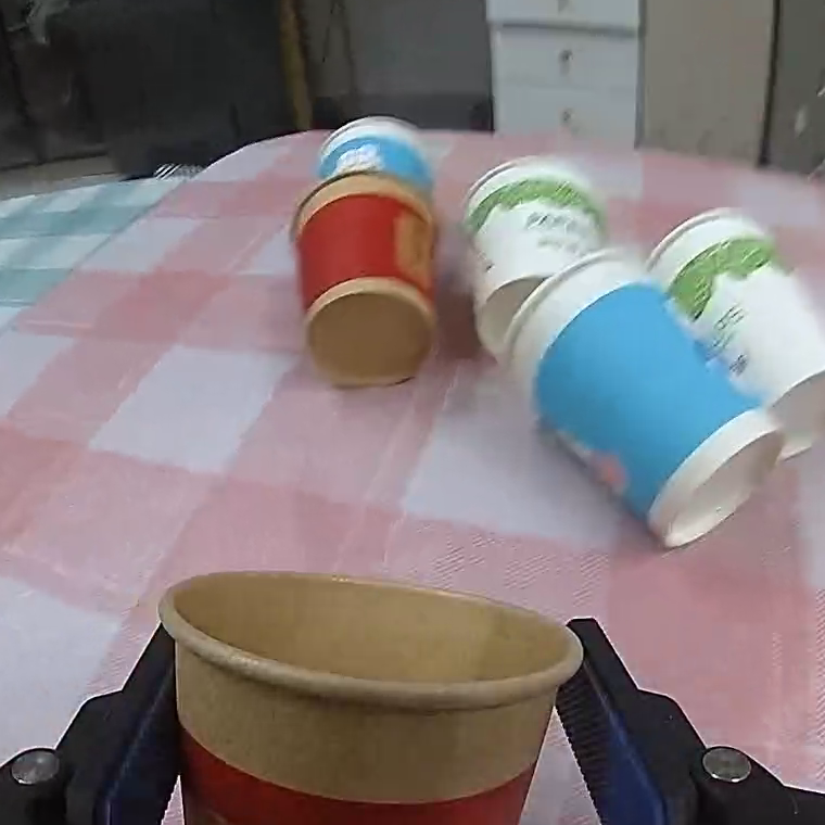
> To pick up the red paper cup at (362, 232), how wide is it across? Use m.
0.055m wide.
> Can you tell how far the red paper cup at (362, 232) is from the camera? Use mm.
About 267mm from the camera.
